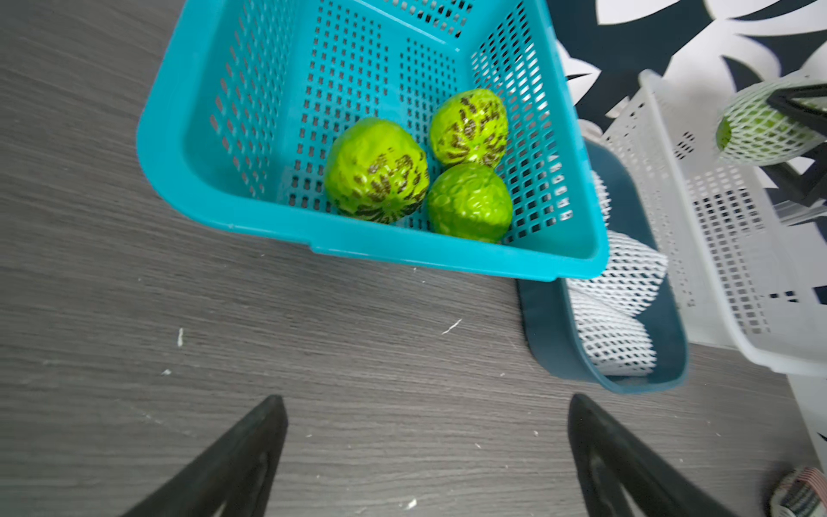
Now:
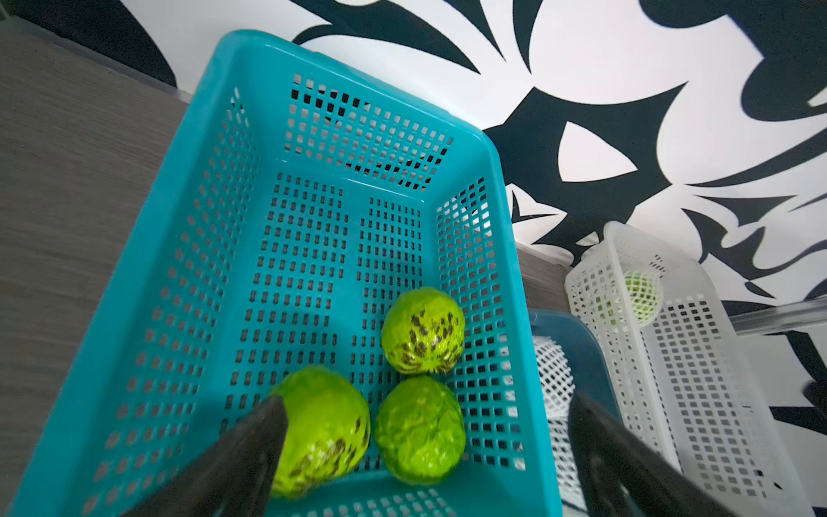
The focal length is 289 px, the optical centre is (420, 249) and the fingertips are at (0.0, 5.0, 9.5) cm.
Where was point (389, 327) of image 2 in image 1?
[437, 116]
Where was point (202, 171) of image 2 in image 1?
out of view
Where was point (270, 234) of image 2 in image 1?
[318, 46]
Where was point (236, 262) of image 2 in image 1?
[291, 63]
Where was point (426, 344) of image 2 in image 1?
[475, 121]
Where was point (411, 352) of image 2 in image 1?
[461, 132]
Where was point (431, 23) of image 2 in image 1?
out of view
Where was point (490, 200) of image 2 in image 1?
[533, 25]
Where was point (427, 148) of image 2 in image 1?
out of view
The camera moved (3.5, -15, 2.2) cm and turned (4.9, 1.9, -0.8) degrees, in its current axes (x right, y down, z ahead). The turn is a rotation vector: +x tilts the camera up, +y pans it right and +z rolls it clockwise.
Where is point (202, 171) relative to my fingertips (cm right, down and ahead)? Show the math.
Match in image 1: out of view, so can't triangulate
Depth ≈ 18.3 cm
Right of the camera ≈ -13.9 cm
Down from the camera ≈ -4.6 cm
Offset = (right, down, depth) - fingertips = (-13.9, -4.6, 18.3) - (0.0, 5.0, 9.5) = (-13.9, -9.6, 8.8) cm
Between the fingers? no
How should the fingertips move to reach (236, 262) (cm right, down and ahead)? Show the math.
Match in image 1: (291, 63)
Lens distortion: small
Corrected for the turn = (291, 63) rotated by (-4.9, -1.9, 0.8) degrees = (288, 92)
Disparity in y = 92 - 262 = -170 px
Pixels from centre = 92 - 249 = -157 px
Depth = (focal length * move down - pixels from centre * move ahead) / disparity = (289 * (-15) - (-157) * 2.2) / (-170) = (-4335 - (-345.4)) / (-170) = -3989.6 / (-170) = 23.5 cm
Right of the camera = (x - centre x) * depth / focal length = (236 - 420) * 23.5 / 289 = -15.0 cm
Down from the camera = (y - centre y) * depth / focal length = (262 - 249) * 23.5 / 289 = 1.1 cm
Offset = (right, down, depth) - fingertips = (-15.0, 1.1, 23.5) - (0.0, 5.0, 9.5) = (-15.0, -3.9, 14.0) cm
Between the fingers? no
